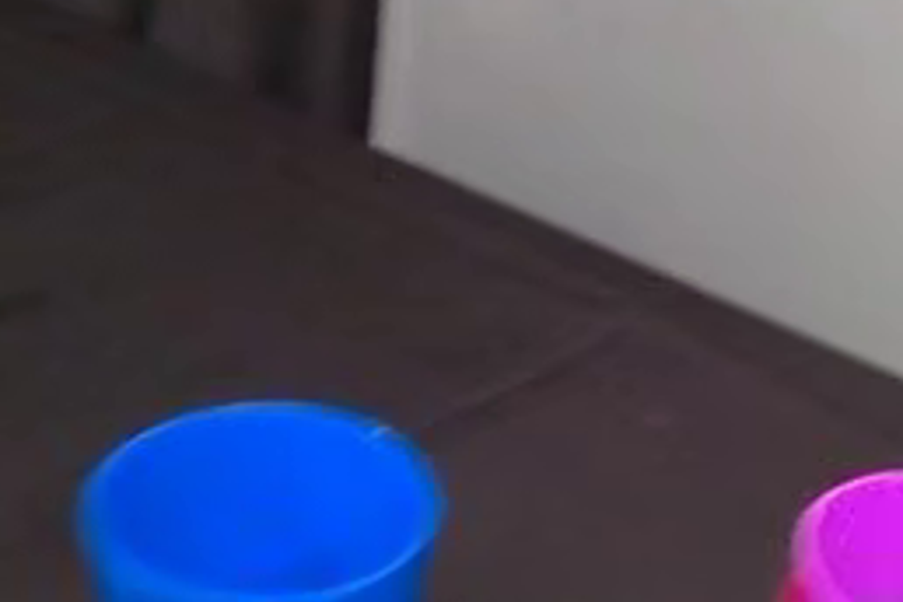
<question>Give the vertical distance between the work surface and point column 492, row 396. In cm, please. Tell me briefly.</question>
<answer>Its height is 0.0 cm.</answer>
